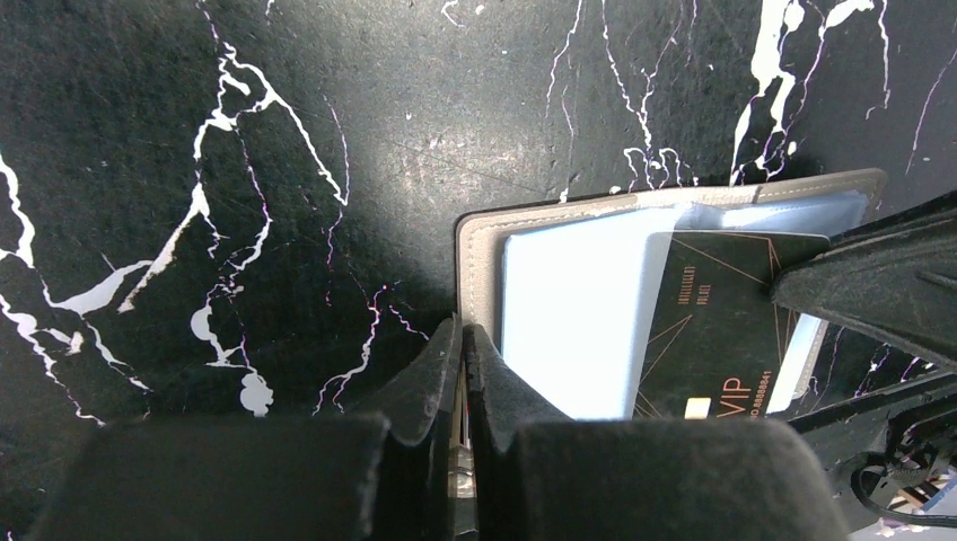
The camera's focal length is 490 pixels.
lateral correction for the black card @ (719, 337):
right
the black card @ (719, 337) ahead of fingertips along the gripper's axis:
0.01 metres
